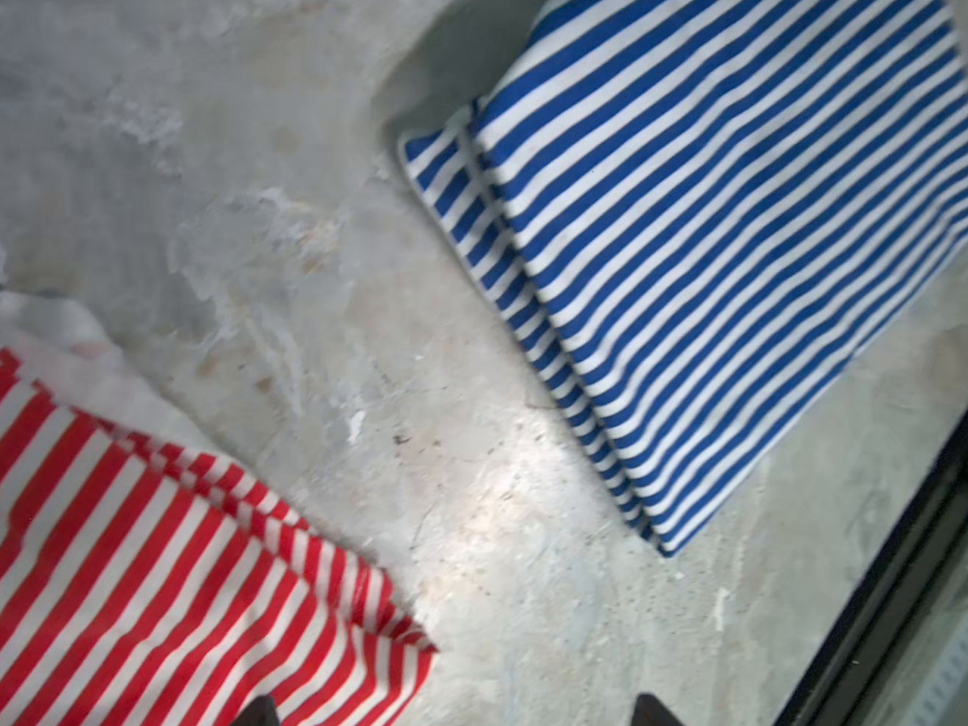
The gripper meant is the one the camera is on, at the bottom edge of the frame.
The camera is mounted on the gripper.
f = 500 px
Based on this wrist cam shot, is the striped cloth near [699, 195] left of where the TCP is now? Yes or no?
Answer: No
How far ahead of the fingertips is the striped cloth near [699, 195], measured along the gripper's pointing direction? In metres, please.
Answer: Depth-wise, along the approach, the striped cloth near [699, 195] lies in front of the fingers by 0.137 metres.
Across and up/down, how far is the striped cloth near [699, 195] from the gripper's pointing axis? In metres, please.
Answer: In gripper coordinates, pointing the fingers straight at the striped cloth near [699, 195] calls for a shift of 0.092 metres to the right and 0.079 metres up.
